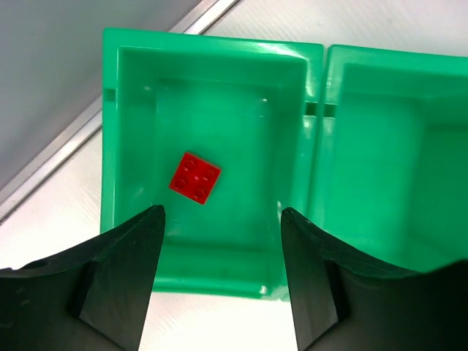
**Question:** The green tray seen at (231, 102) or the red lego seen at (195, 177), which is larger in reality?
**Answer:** the green tray

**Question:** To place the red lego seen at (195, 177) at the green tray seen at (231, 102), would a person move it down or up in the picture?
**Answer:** up

